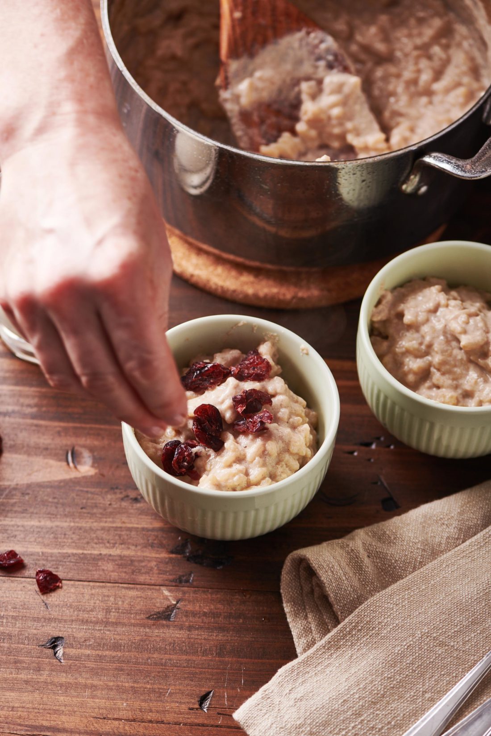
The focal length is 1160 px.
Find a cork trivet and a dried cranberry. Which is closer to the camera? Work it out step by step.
Cork trivet: pixel (270, 278), depth ≈ 62.9 cm
Dried cranberry: pixel (205, 376), depth ≈ 53.8 cm
Depths: 53.8 < 62.9
Answer: dried cranberry
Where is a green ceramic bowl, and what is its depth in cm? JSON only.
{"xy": [253, 500], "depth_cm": 49.5}
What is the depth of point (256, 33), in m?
0.647
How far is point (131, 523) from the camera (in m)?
0.551
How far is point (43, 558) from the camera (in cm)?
53.8
